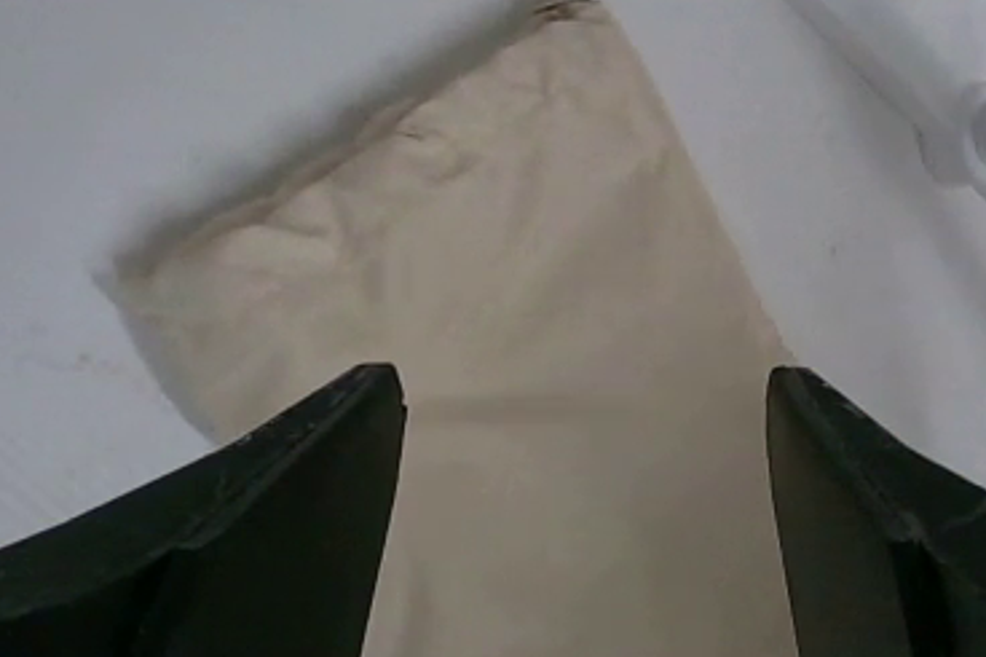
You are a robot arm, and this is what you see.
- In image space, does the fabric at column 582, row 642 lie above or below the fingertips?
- Below
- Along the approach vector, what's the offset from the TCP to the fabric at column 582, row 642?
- About 0.076 metres
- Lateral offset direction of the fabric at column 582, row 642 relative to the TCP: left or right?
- Left
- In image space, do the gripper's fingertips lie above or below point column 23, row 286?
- Below
